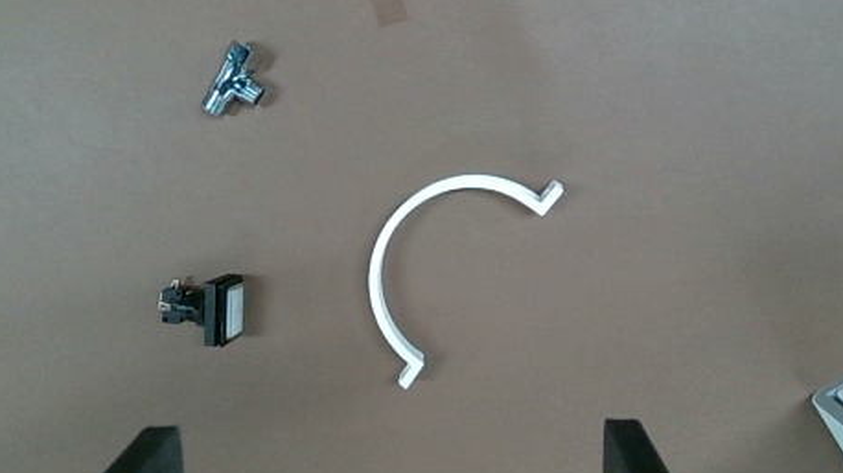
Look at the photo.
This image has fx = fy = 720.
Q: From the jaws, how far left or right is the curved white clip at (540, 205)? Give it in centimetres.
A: right 8.3
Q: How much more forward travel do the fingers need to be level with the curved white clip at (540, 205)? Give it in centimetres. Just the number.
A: 37.4
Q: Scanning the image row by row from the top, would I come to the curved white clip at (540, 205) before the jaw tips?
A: yes
